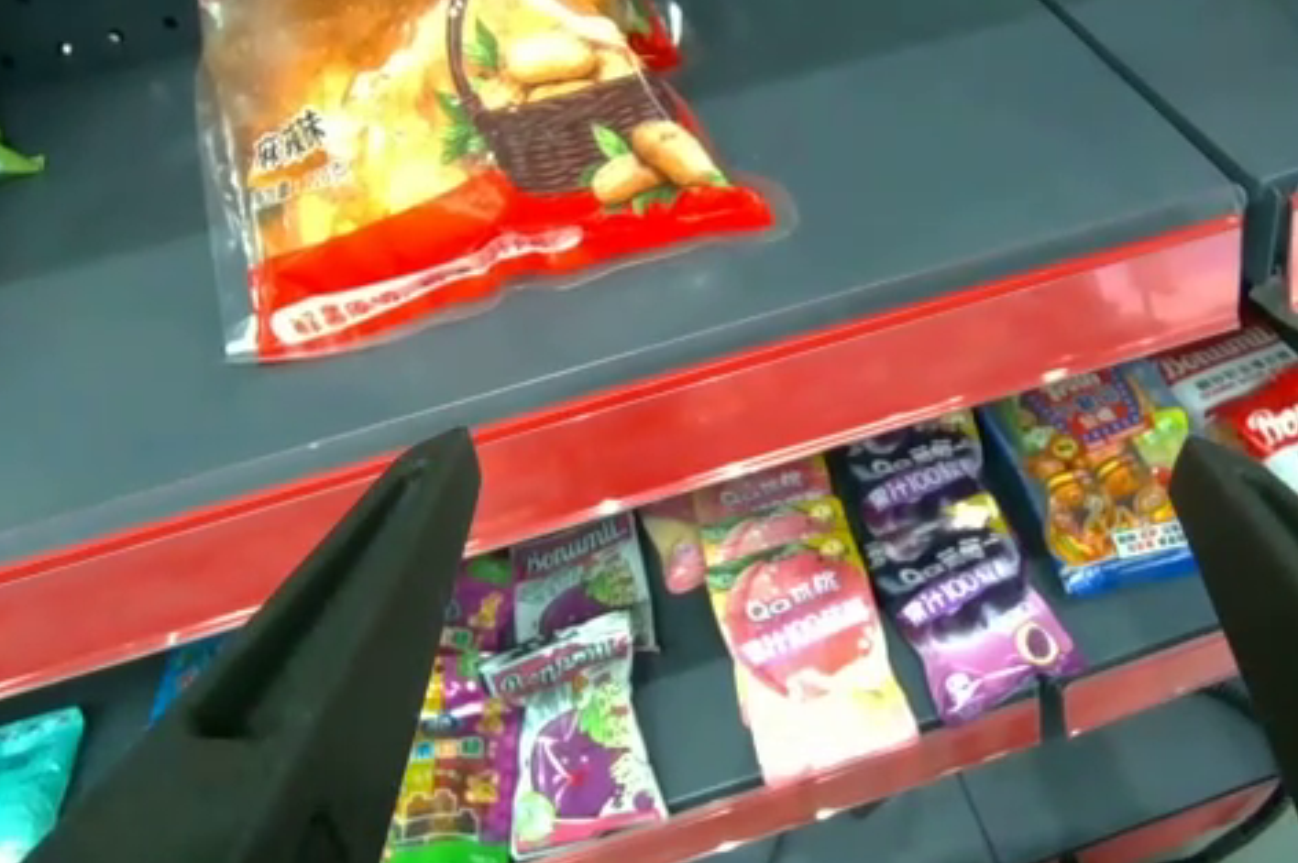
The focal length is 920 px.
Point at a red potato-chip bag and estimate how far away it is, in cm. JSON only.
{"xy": [438, 171], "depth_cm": 28.9}
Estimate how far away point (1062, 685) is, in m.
0.645
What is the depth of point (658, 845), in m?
0.626
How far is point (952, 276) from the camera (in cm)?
29.9
